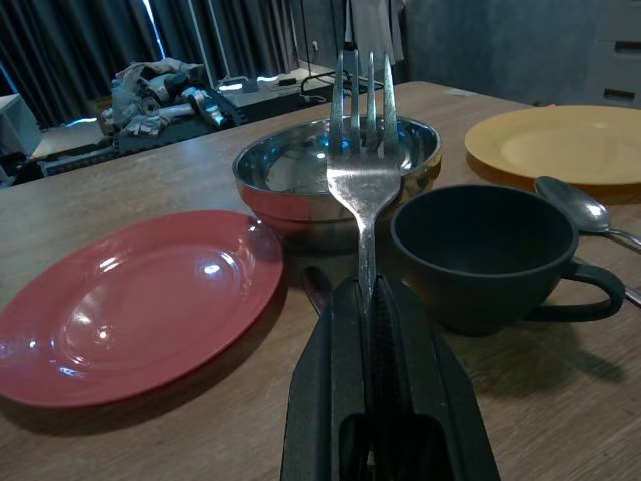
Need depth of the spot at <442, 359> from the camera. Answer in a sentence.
I'd estimate 7.6 centimetres.
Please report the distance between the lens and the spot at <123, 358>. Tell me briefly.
25.5 centimetres, roughly.
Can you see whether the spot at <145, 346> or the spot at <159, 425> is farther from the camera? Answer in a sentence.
The spot at <145, 346> is farther.
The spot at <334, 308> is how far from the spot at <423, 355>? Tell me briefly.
approx 2.1 centimetres
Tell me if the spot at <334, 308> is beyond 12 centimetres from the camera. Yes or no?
No
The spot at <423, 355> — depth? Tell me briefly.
Around 7.4 centimetres.
